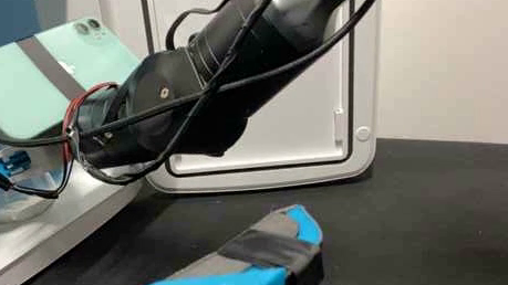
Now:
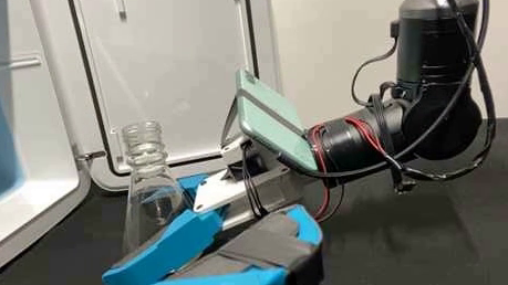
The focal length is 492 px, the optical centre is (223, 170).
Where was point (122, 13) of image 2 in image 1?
out of view
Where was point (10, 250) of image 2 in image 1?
[43, 258]
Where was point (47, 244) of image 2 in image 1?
[86, 252]
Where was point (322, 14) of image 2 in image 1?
[439, 2]
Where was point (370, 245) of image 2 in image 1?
out of view
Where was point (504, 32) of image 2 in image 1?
out of view
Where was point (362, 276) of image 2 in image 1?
out of view
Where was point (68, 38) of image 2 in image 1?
[132, 12]
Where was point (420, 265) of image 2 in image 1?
out of view
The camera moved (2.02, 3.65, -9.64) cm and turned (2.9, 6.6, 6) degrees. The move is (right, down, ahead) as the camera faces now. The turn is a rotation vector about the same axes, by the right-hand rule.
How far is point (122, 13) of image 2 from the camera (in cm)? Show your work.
Match in image 1: out of view, so can't triangulate
Depth by eye ≈ 58.2 cm
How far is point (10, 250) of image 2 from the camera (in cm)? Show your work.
Match in image 1: (43, 258)
Lens distortion: small
Without the rotation = (43, 258) rotated by (-2.9, -6.6, -6) degrees = (-14, 312)
Parallax in y = 312 − 250 = 62 px
Pixels from centre = 312 − 170 = 142 px
Depth = (focal length × move down − pixels from centre × move ahead) ÷ parallax = (492 × 3.65 − 142 × (-9.64)) ÷ 62 = (1795.8 − (-1368.88)) ÷ 62 = 3164.68 ÷ 62 = 51.0 cm
